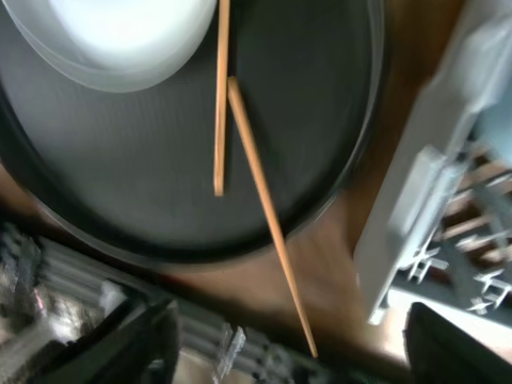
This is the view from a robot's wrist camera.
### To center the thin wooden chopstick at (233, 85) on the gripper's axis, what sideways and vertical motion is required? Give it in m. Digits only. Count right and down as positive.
-0.049, -0.031

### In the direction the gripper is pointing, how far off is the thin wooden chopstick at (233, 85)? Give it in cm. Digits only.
22.6

